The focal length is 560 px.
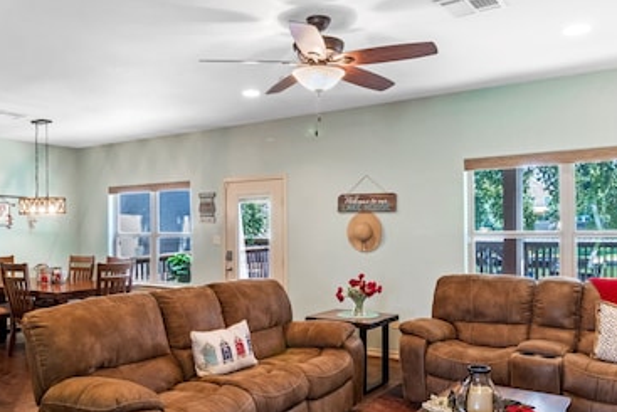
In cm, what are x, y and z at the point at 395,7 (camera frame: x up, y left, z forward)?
(114, -50, 330)

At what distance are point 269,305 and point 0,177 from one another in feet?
16.9

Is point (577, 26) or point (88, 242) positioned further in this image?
point (88, 242)

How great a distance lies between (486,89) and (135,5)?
325 centimetres

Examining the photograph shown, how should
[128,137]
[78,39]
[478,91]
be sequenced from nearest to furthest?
1. [78,39]
2. [478,91]
3. [128,137]

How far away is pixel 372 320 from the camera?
4.49 m

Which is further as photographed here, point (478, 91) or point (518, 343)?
point (478, 91)

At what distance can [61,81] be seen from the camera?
4734 millimetres

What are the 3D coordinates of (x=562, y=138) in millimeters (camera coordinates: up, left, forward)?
(563, -2153, 4841)

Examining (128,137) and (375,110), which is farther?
(128,137)

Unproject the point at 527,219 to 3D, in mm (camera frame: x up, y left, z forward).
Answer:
(-130, -1972, 5106)

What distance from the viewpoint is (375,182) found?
573 cm

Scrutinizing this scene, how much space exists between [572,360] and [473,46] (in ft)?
7.29

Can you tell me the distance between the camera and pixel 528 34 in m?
3.79

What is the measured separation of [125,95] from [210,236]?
7.52 ft

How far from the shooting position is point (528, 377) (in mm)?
3636

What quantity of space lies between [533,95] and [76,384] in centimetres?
428

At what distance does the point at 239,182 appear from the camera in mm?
6705

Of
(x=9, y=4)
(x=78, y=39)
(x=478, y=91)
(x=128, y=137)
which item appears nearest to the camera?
(x=9, y=4)

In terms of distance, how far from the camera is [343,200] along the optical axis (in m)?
5.88

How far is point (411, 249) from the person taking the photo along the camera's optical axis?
5493 millimetres

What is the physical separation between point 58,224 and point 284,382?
6.08 metres

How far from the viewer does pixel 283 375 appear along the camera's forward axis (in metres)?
3.23
